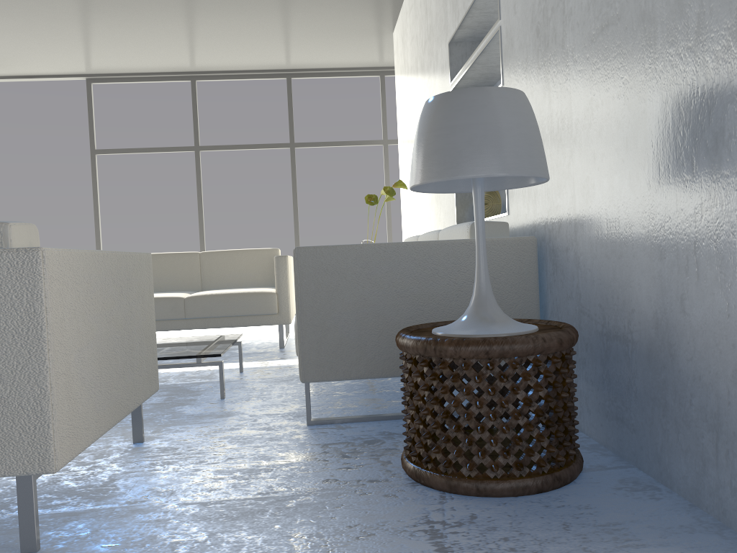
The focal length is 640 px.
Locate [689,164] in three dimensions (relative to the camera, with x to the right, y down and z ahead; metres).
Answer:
(0.64, -0.22, 1.28)

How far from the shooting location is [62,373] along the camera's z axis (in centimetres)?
128

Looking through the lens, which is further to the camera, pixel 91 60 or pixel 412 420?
pixel 91 60

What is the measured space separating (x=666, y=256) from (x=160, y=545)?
120cm

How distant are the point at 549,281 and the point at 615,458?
0.64m

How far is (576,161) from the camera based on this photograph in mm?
1829

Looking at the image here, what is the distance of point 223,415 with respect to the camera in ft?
7.57

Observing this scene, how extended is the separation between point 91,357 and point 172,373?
1.93 meters

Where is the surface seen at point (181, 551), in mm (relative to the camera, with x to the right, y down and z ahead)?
(-358, 525, 1220)

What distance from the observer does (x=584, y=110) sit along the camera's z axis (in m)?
1.75

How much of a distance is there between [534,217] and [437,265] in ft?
1.33

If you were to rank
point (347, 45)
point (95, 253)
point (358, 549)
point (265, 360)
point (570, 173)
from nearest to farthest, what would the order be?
point (358, 549) → point (95, 253) → point (570, 173) → point (265, 360) → point (347, 45)

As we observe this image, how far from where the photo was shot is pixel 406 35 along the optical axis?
191 inches

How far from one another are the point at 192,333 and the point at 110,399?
12.6 feet

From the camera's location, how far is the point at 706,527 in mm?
1214

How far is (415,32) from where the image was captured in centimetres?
442

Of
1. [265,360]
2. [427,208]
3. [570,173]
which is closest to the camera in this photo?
[570,173]

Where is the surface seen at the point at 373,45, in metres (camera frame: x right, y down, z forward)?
(0.04, -2.12, 5.87)

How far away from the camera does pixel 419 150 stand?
5.06 feet

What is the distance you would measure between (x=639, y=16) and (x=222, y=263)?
141 inches

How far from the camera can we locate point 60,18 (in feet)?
16.1

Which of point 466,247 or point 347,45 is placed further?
point 347,45

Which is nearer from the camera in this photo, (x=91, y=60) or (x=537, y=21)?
(x=537, y=21)
